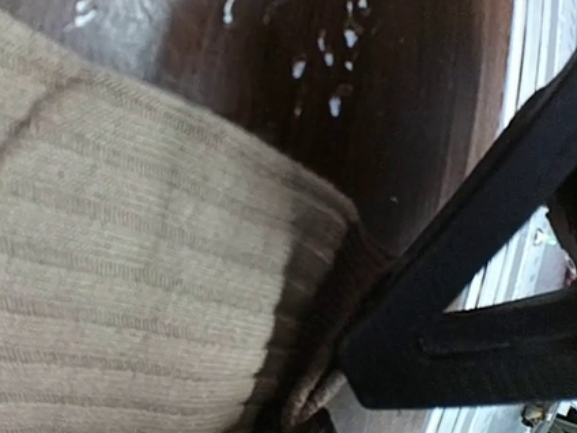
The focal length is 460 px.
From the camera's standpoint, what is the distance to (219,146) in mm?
68

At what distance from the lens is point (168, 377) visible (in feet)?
0.221

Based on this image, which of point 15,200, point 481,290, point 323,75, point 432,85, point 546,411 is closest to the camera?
point 15,200

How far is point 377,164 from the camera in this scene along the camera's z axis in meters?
0.106

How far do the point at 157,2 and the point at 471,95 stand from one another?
11.6 centimetres

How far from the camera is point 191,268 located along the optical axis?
0.067 metres

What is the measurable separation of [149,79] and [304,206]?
0.127 feet

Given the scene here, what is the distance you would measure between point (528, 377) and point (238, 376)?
0.051 m

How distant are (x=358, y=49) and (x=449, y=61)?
0.156ft

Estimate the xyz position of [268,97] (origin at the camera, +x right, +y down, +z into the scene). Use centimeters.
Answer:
(-0.3, -2.0, 7.7)

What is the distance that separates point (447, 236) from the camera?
71 mm

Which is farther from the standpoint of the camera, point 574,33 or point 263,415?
point 574,33

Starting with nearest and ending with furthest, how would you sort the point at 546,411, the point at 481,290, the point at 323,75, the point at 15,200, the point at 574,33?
1. the point at 15,200
2. the point at 323,75
3. the point at 481,290
4. the point at 574,33
5. the point at 546,411

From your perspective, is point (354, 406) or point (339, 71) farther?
point (354, 406)

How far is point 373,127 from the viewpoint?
0.101 m

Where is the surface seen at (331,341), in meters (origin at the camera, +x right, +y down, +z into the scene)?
(0.010, 0.028, 0.100)

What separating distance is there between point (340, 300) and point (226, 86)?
54 mm

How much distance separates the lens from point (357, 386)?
0.080 m

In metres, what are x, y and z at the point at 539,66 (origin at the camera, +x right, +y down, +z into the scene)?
(0.125, -0.073, 0.196)

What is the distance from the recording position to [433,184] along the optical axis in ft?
0.430

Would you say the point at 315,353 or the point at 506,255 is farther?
the point at 506,255

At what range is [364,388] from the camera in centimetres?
8.0

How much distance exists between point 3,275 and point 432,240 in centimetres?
6.3
